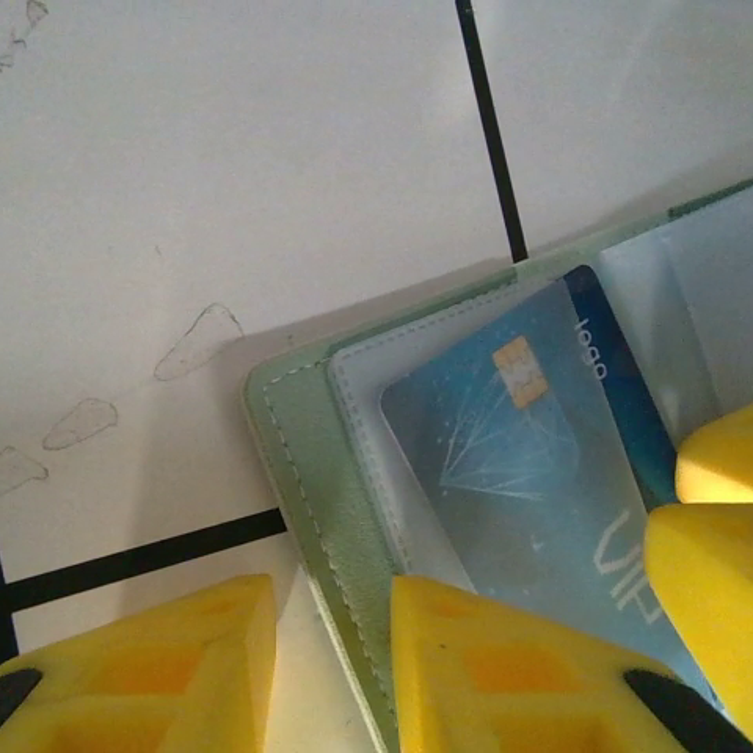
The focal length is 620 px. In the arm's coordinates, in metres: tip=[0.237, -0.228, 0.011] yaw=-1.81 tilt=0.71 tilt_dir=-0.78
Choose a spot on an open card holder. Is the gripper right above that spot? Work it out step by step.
Open card holder: at (308, 471)
Where the gripper would land: (325, 603)
Offset right in the image ≈ -0.004 m
Offset up in the image ≈ 0.020 m
Image right, in the arm's axes = (cos(yaw), sin(yaw)) = (cos(-1.81), sin(-1.81)) = (-0.237, -0.972)
Image up, in the arm's axes = (-sin(yaw), cos(yaw)) = (0.972, -0.237)
Move = offset right × image right + offset up × image up = -0.004 × (-0.237, -0.972) + 0.020 × (0.972, -0.237) = (0.020, -0.001) m
New position = tip + move = (0.237, -0.228) + (0.020, -0.001) = (0.257, -0.229) m
Length of the move = √(0.020² + (-0.001)²) = 0.02002 m
Lined up (within 0.02 m)? 0.02002 ≥ 0.02, so no
